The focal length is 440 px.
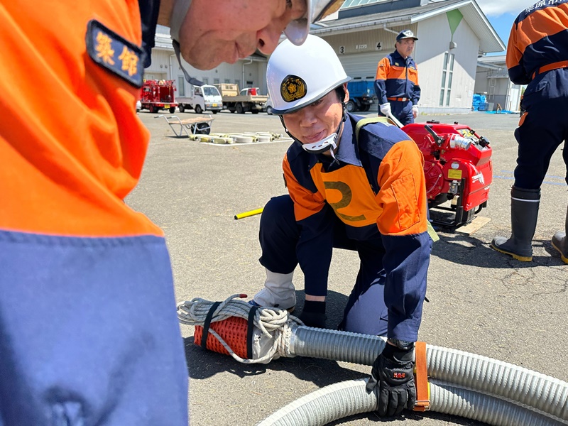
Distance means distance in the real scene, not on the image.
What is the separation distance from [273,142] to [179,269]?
8635 millimetres

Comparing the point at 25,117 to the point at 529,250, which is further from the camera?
the point at 529,250

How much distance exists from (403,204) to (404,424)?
97 centimetres

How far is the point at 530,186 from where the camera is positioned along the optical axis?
11.9ft

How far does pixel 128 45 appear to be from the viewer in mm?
588

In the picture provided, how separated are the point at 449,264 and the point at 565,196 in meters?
3.25

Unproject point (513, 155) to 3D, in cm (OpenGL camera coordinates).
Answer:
(504, 127, -962)

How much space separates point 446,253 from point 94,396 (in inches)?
148

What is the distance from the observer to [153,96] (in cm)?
2653

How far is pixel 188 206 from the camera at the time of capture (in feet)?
16.9

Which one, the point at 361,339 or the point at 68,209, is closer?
the point at 68,209

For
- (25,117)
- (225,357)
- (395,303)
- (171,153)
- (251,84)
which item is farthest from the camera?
(251,84)

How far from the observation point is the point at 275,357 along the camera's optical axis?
2.30m

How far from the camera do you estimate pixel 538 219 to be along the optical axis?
4.86m

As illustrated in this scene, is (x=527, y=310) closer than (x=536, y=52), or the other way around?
(x=527, y=310)

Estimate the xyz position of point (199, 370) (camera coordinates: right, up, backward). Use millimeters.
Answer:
(-433, -813, -2256)

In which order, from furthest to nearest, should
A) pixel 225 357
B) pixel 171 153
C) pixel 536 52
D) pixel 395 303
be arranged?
pixel 171 153 > pixel 536 52 > pixel 225 357 > pixel 395 303

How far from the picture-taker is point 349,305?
260 cm

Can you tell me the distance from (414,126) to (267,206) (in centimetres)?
235

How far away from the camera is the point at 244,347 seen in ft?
7.35

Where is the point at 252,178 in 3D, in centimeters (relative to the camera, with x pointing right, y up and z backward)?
(-49, 54, -682)

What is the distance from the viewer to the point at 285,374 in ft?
7.41

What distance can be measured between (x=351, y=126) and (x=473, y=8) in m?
29.6
